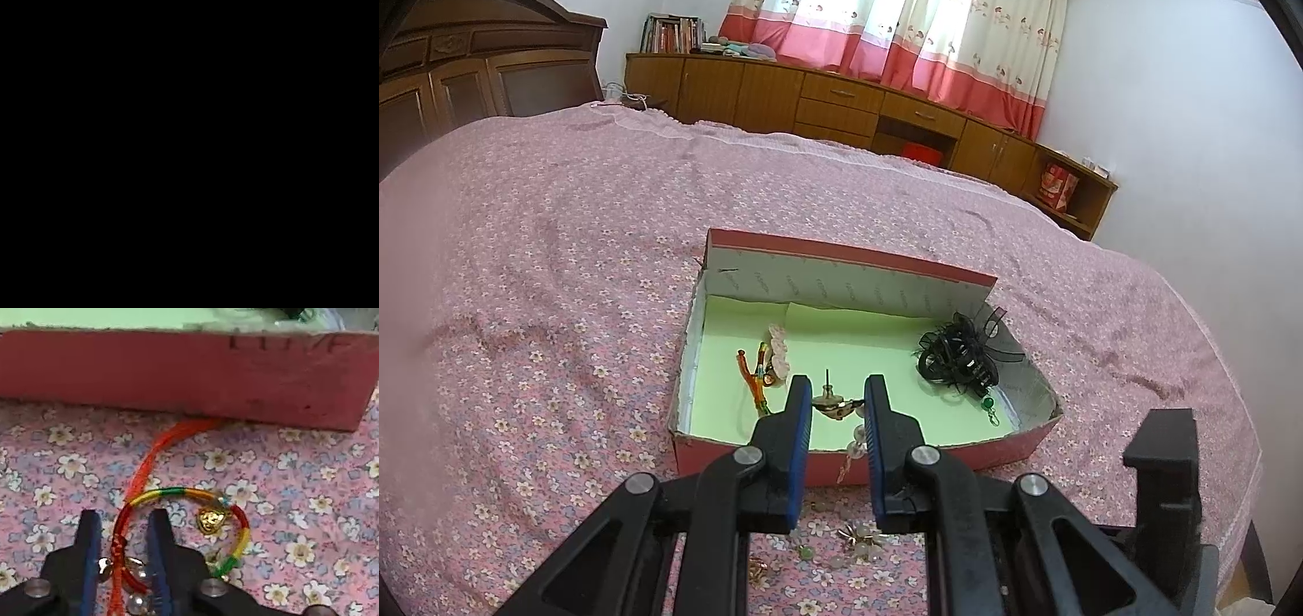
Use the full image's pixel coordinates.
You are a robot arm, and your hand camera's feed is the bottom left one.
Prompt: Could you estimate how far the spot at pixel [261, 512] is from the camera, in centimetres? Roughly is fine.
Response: 13cm

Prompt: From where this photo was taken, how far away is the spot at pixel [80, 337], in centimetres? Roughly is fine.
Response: 11cm

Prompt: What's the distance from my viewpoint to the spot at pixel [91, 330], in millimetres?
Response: 105mm

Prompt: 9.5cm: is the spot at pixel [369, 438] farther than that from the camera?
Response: yes

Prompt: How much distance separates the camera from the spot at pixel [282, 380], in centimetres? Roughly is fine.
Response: 12cm

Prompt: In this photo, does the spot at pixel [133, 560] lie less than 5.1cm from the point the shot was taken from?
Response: no

